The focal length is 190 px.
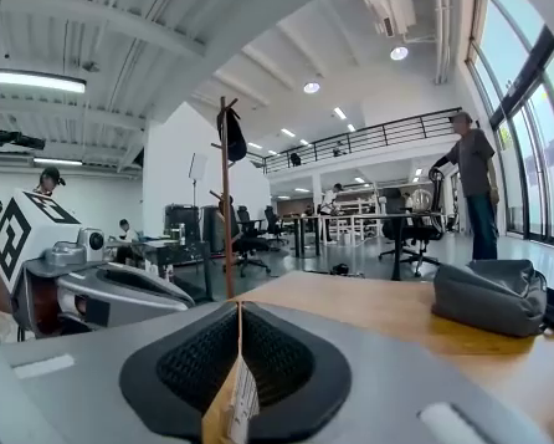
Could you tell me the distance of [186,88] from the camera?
172.5cm

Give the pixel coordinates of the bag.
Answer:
(492, 296)

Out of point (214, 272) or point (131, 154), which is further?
point (131, 154)

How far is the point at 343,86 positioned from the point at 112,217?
25.219 feet

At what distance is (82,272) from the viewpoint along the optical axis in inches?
4.11

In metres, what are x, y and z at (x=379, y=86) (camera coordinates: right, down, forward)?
(3.316, -4.016, 4.772)

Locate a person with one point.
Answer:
[476,184]

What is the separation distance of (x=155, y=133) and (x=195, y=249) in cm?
218.9

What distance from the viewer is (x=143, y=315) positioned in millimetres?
101

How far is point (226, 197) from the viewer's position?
88.5 centimetres

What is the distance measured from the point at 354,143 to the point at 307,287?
20.737ft

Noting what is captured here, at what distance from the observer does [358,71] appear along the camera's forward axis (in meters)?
4.70

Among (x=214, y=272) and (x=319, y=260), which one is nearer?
(x=214, y=272)

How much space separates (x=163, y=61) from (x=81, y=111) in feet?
5.66

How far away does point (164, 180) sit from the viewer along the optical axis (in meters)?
2.58

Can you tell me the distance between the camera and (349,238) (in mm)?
4662

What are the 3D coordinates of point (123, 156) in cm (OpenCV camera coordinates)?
(-360.1, -155.1, 338.4)

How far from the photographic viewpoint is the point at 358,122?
5825mm

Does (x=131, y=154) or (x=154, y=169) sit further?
(x=131, y=154)
